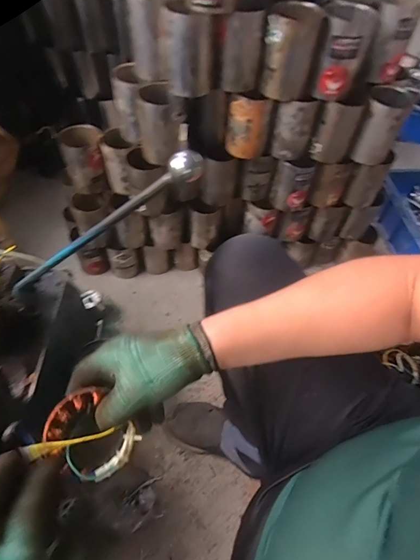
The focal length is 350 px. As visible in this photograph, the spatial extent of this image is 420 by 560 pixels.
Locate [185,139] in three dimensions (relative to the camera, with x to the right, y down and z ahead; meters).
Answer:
(-0.050, -0.286, 0.720)

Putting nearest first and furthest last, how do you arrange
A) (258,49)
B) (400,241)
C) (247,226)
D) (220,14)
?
1. (220,14)
2. (258,49)
3. (247,226)
4. (400,241)

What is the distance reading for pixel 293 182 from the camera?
813 mm

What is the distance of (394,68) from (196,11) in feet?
1.41

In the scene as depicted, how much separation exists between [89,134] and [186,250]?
0.38 m

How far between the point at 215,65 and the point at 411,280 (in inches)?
21.53

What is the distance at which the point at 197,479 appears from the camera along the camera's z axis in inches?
29.63

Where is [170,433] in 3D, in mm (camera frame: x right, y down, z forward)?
(-88, 346, 782)

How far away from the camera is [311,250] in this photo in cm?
106.8

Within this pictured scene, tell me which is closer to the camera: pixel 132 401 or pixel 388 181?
pixel 132 401

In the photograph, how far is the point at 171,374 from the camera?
0.33 meters

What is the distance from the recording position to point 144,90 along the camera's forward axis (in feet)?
2.19

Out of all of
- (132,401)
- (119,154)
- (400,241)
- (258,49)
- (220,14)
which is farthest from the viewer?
(400,241)

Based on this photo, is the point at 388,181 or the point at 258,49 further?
the point at 388,181

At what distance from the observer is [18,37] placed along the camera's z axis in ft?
3.76

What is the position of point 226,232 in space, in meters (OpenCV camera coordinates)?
(0.047, -0.136, 1.000)

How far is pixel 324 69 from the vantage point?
653mm

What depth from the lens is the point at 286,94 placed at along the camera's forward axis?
0.69 meters

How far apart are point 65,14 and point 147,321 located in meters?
1.03

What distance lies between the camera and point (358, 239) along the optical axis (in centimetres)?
99.5

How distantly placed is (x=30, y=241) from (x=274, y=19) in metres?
0.90

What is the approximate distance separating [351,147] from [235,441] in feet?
2.20

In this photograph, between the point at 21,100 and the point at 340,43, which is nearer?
the point at 340,43
